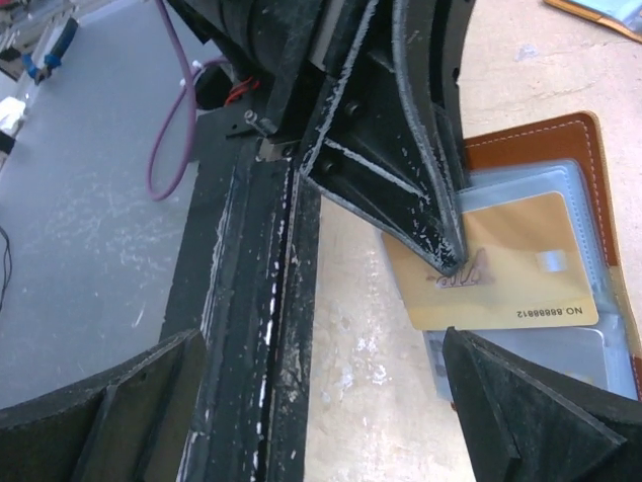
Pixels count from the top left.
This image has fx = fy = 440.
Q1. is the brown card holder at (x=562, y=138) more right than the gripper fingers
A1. Yep

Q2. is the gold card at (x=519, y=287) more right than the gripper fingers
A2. Yep

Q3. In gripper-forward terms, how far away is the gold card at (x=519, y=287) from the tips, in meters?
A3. 0.036 m

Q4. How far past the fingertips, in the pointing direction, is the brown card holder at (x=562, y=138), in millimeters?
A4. 59 mm

